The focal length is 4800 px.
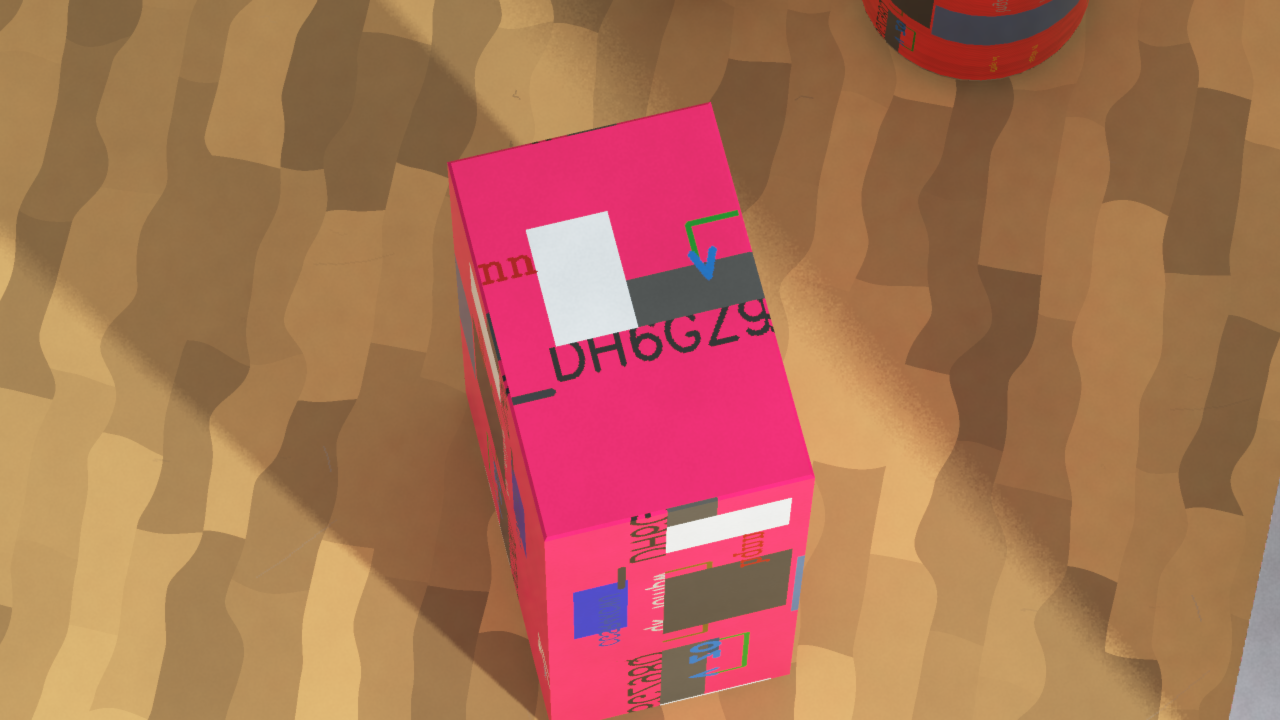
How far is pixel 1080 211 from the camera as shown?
133.0 cm

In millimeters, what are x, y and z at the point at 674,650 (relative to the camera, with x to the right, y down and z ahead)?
(9, 75, 1234)

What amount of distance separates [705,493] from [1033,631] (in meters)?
0.191

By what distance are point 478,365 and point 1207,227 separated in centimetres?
22.9

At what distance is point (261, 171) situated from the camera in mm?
1332

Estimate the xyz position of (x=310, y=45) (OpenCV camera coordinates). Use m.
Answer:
(-0.092, -0.088, 1.346)

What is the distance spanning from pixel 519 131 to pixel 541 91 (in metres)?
0.014

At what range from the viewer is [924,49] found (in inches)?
52.25

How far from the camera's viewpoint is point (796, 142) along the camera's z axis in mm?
1337

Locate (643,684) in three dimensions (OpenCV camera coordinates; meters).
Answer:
(0.001, 0.085, 1.257)

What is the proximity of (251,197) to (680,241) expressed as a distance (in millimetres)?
218

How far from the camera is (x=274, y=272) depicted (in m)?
1.322

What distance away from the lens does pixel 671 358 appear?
113.7 cm

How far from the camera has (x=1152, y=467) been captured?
130.5cm

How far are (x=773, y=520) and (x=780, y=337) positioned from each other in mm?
172

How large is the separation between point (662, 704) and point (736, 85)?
18.1 centimetres

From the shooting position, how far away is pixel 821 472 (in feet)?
4.277

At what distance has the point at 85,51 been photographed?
4.411ft

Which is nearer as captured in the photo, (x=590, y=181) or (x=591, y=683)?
(x=590, y=181)
